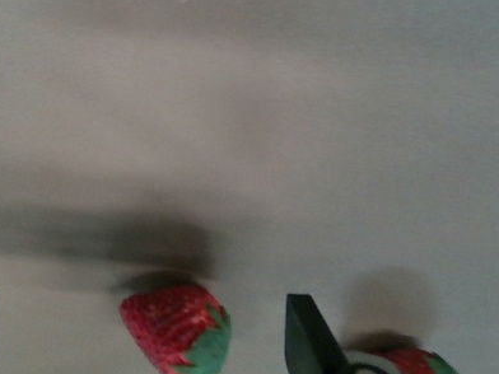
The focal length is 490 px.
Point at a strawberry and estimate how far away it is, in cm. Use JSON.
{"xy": [176, 323], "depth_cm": 16.2}
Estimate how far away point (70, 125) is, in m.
0.146
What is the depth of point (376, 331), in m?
0.188
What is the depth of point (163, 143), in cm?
14.9
